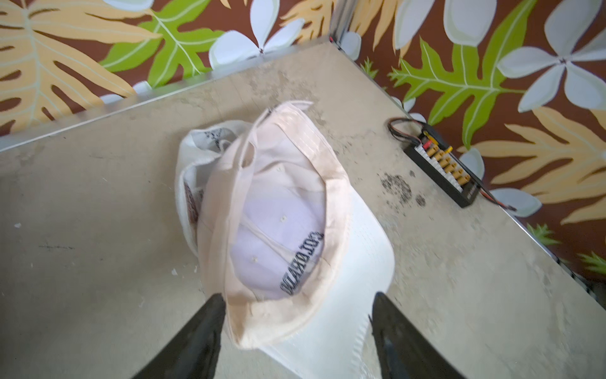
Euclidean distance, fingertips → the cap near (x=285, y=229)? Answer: 17.9 cm
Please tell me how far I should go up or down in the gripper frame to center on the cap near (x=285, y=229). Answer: down 8.1 cm
